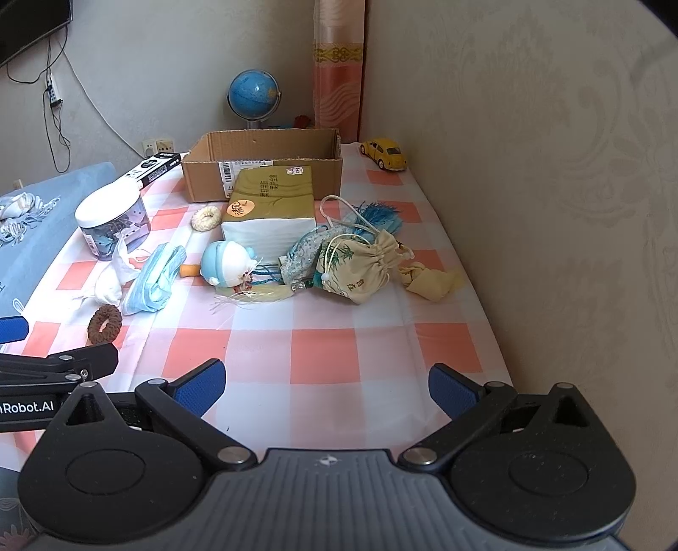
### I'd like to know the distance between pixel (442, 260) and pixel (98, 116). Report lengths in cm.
167.8

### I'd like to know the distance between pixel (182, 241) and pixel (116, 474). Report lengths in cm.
37.5

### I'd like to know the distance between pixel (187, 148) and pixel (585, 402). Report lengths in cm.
162.6

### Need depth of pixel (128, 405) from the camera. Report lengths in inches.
3.0

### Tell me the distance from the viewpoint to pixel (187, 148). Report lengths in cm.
131.3

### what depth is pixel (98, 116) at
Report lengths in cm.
107.8

